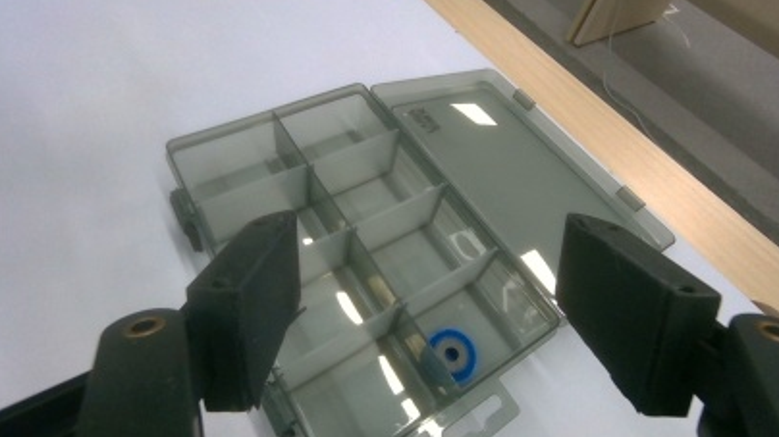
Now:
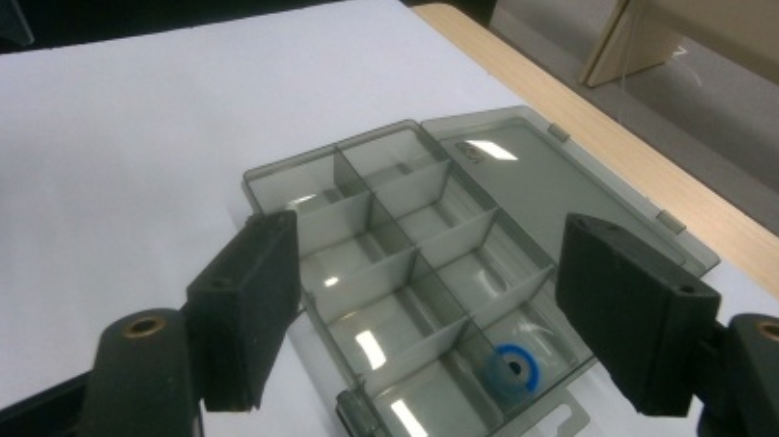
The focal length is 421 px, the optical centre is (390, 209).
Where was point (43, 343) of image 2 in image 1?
out of view
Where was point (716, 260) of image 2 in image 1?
[672, 239]
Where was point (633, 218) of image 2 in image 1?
[593, 193]
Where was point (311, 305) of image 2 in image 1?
hidden
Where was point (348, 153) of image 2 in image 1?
[286, 120]
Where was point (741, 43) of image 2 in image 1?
[731, 3]
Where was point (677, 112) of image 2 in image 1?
[662, 75]
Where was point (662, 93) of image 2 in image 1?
[649, 54]
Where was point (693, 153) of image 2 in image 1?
[674, 117]
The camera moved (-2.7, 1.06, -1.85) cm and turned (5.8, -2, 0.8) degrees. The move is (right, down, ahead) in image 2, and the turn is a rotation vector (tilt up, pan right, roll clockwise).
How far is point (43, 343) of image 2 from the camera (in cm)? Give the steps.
Same point in image 1: out of view, so can't triangulate
Depth ≈ 22.0 cm
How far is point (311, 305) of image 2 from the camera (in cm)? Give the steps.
Same point in image 1: hidden, so can't triangulate
Depth ≈ 20.8 cm
